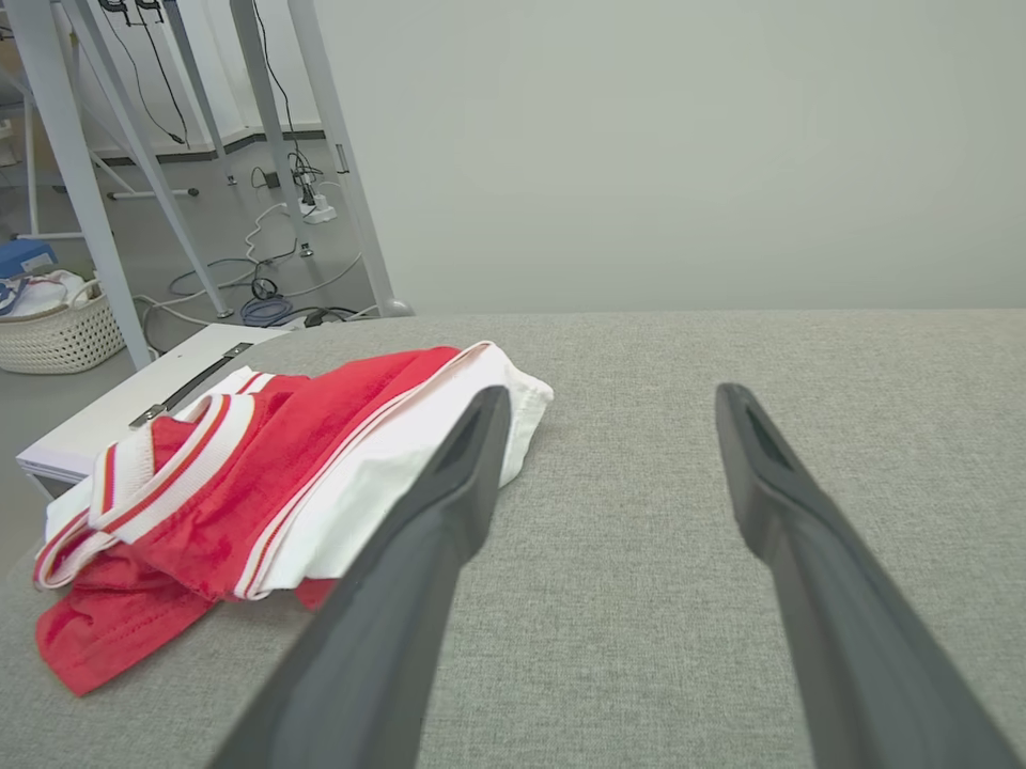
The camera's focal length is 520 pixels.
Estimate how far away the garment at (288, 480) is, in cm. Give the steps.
Real size ≈ 25.2 cm
Endpoints: (37, 628), (504, 354)
Size in pixels = √((504 − 37)² + (628 − 354)²) = 541 px
Distance from the camera = focal length × real size ÷ size in pixels = 520 × 25.2 ÷ 541 = 24.2 cm
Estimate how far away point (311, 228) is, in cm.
172.0
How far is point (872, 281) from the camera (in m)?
0.669
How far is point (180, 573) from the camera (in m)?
0.214
